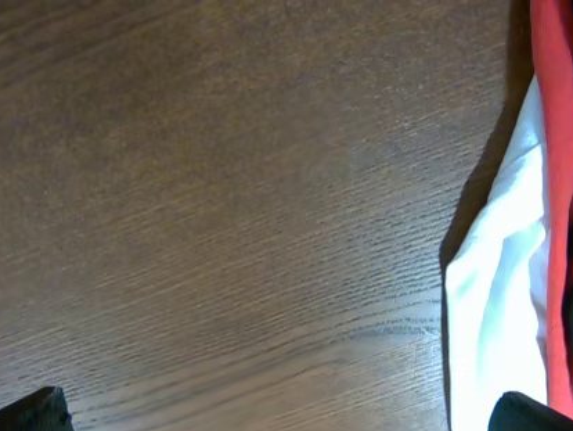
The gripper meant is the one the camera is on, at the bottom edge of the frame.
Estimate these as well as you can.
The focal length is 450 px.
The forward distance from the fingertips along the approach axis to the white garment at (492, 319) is 11.5 cm.
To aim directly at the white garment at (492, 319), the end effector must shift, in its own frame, down.
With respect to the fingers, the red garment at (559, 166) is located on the right.
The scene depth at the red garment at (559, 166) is 18.6 cm.
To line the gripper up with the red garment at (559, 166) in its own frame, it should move 11.6 cm to the right and 2.5 cm up.
